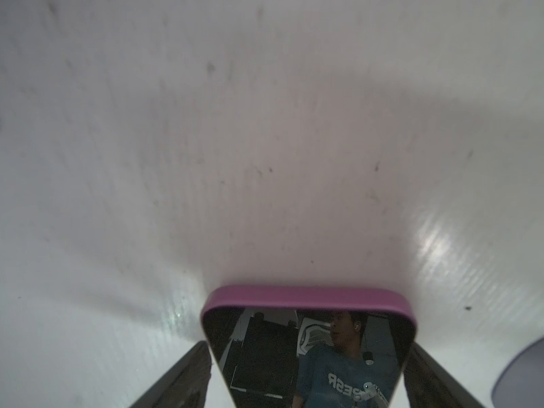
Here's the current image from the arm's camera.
how much do we translate the arm in the plane perpendicular to the gripper's axis to target the purple-edged phone
Answer:
0.004 meters right / 0.011 meters up
